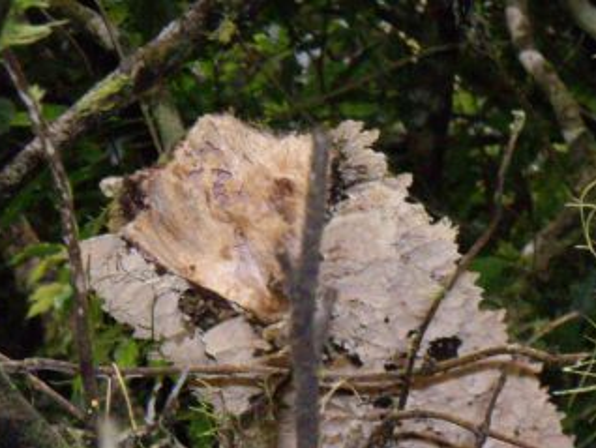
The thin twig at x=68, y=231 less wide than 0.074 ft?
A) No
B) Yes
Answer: B
